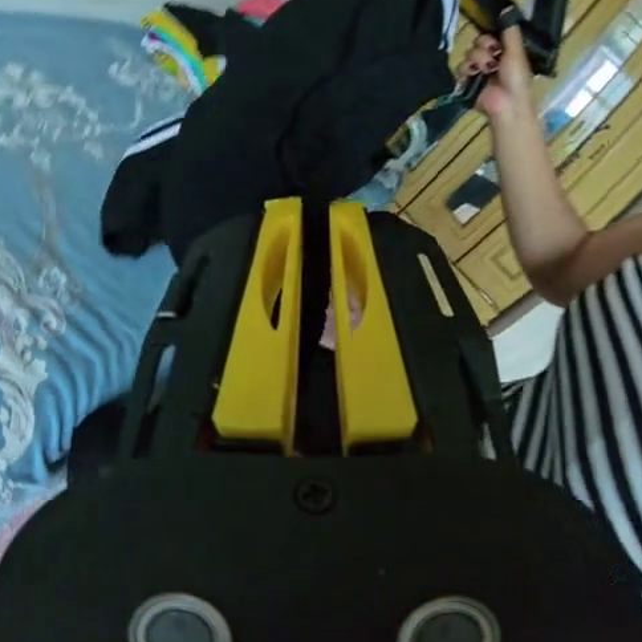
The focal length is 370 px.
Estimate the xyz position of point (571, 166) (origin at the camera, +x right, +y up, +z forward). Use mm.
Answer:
(1137, 620, 1349)

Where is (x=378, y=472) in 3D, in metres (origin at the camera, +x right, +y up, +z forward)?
(0.009, -0.025, 0.059)

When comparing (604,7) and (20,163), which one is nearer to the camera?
(20,163)

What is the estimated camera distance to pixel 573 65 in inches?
44.53

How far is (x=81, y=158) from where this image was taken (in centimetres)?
57.1

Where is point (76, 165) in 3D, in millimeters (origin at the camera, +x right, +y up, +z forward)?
(-458, 260, 558)

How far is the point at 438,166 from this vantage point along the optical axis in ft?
5.394

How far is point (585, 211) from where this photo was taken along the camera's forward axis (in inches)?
55.37

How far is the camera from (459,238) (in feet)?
5.923

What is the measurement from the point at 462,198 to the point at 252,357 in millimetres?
1848

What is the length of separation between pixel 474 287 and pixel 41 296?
6.289ft

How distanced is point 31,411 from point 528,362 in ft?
6.905

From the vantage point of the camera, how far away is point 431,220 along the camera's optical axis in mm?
1813

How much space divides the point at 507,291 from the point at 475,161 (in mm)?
716

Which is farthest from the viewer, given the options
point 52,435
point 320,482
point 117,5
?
point 117,5

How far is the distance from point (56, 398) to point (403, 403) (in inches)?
18.19

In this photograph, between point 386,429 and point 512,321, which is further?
point 512,321

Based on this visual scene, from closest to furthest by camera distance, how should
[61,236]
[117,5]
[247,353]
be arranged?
[247,353] → [61,236] → [117,5]

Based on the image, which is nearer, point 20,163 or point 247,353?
point 247,353

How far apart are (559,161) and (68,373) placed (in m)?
1.854

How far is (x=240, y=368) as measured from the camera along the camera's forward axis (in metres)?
0.077

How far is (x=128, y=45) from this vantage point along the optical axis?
835 millimetres

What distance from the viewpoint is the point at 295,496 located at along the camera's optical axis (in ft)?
0.187
